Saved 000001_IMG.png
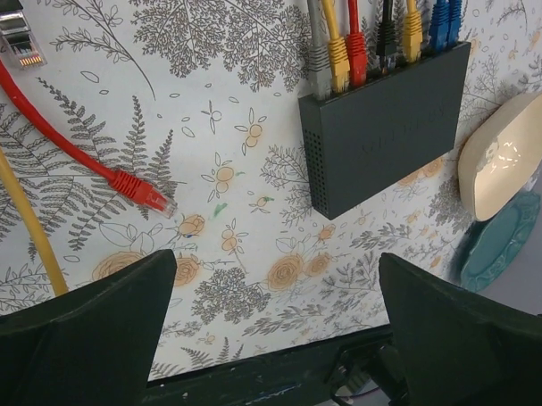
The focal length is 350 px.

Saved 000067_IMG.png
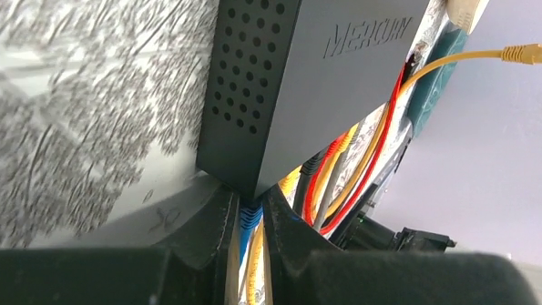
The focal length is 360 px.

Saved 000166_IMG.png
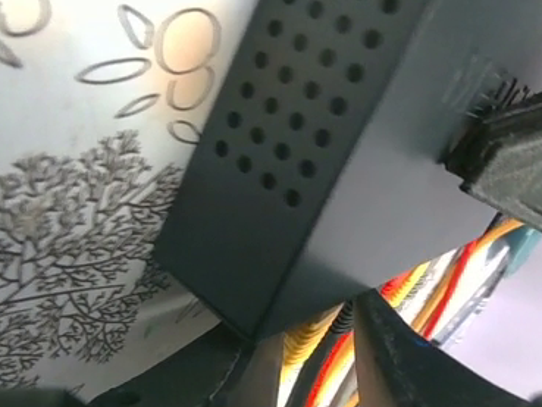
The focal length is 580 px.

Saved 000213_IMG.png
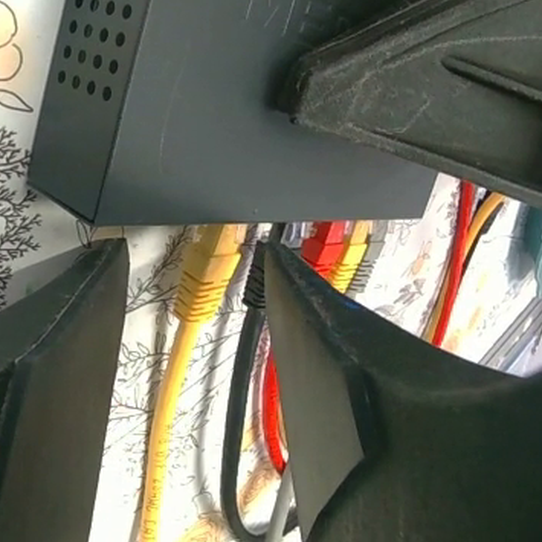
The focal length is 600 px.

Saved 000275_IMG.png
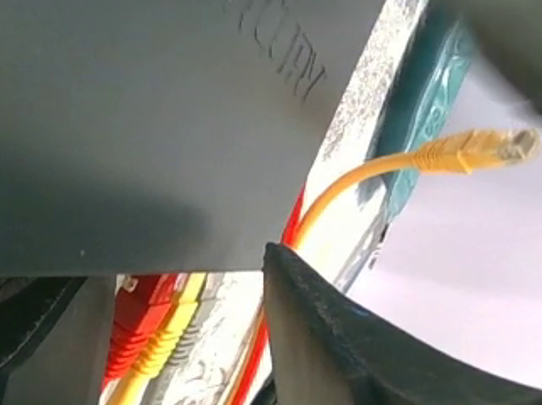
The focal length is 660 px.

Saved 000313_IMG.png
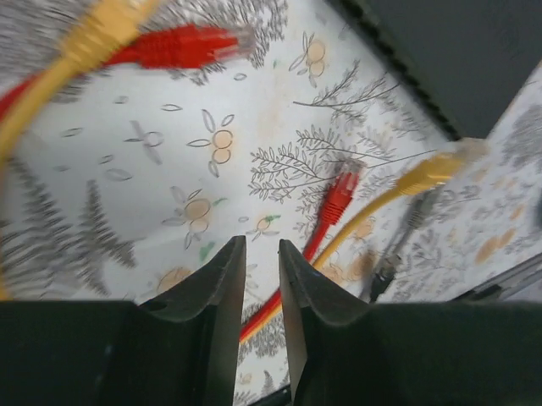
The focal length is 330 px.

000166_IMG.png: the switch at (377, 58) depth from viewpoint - 7.9 centimetres
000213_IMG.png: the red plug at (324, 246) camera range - 21.1 centimetres
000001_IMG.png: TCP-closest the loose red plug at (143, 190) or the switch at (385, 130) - the loose red plug
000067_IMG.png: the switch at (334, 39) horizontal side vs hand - right
